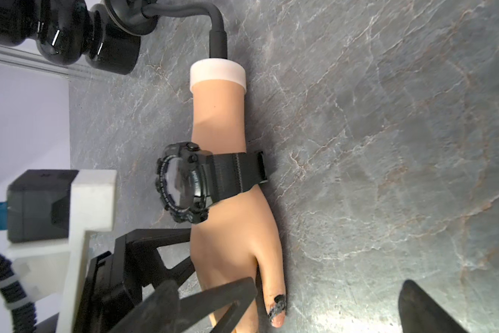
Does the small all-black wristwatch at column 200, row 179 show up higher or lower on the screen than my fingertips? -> Higher.
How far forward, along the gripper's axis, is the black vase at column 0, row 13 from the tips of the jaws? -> 27.1 cm.
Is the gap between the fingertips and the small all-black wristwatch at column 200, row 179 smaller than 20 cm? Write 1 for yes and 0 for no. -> 1
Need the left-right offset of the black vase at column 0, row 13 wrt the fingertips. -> Left by 34.2 cm.
